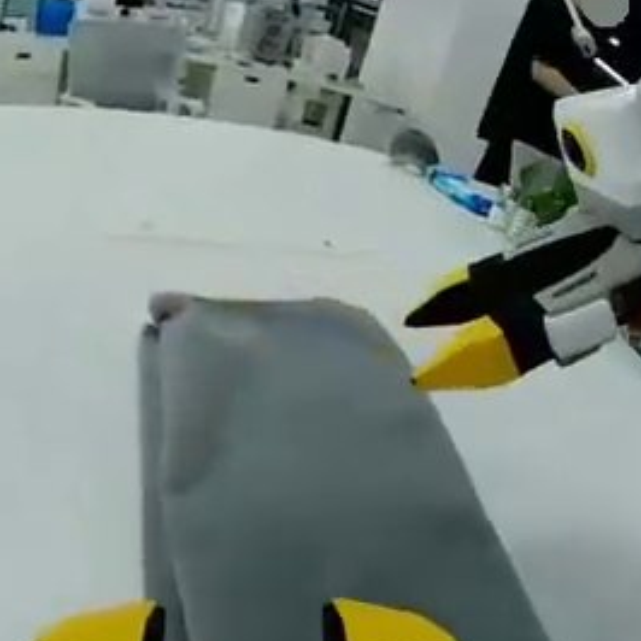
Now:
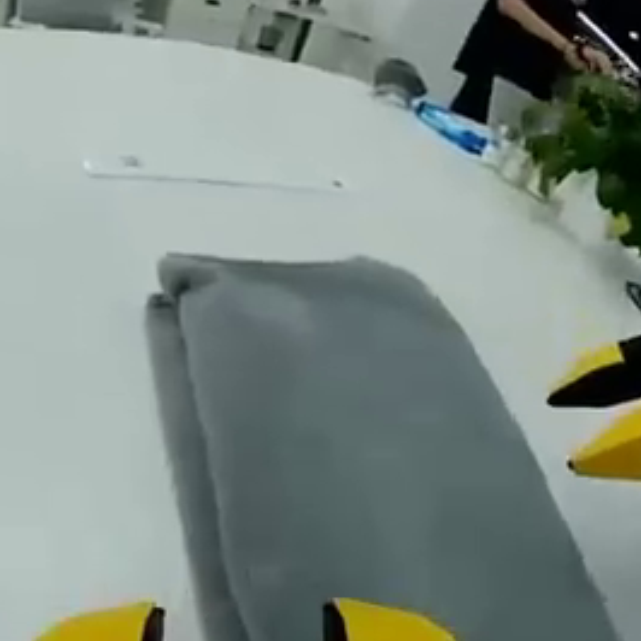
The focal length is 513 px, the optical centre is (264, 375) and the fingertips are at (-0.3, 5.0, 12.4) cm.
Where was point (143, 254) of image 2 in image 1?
[143, 294]
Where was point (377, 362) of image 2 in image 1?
[325, 379]
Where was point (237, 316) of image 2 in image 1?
[207, 345]
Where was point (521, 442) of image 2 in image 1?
[450, 446]
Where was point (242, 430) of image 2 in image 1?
[205, 445]
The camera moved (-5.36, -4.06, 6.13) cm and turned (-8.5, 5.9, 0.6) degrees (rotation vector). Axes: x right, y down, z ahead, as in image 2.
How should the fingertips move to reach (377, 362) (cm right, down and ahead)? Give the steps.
In image 1: (325, 379)
Lens distortion: small
Corrected for the turn = (325, 379) rotated by (8.5, -5.9, -0.6) degrees = (272, 302)
Parallax in x = 272 - 377 = -105 px
Pixels from centre = 272 - 264 = 8 px
Depth = (focal length * move right - pixels from centre * move ahead) / parallax = (513 * (-5.36) - 8 * 6.13) / (-105) = (-2749.68 - 49.04) / (-105) = -2798.72 / (-105) = 26.7 cm
Right of the camera = (x - centre x) * depth / focal length = (377 - 264) * 26.7 / 513 = 5.9 cm
Down from the camera = (y - centre y) * depth / focal length = (362 - 375) * 26.7 / 513 = -0.7 cm
Offset = (right, down, depth) - fingertips = (5.9, -0.7, 26.7) - (-0.3, 5.0, 12.4) = (6.2, -5.7, 14.3) cm
Between the fingers? no
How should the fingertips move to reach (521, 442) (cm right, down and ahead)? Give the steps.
In image 1: (450, 446)
Lens distortion: too large to triangulate
Depth by eye: about 26.1 cm
Right of the camera: about 14.5 cm
Down from the camera: about 3.7 cm
Offset = (right, down, depth) - fingertips = (14.5, 3.7, 26.1) - (-0.3, 5.0, 12.4) = (14.8, -1.3, 13.7) cm
Between the fingers? no
